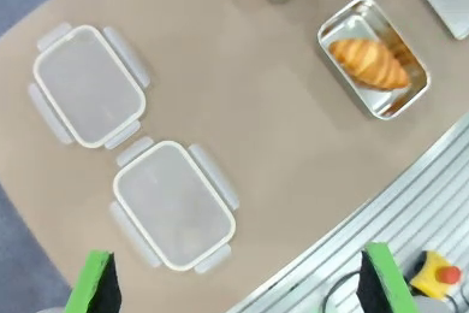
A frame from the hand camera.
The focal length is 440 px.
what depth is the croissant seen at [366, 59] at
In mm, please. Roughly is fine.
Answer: 672
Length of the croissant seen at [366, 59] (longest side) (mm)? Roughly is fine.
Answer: 116
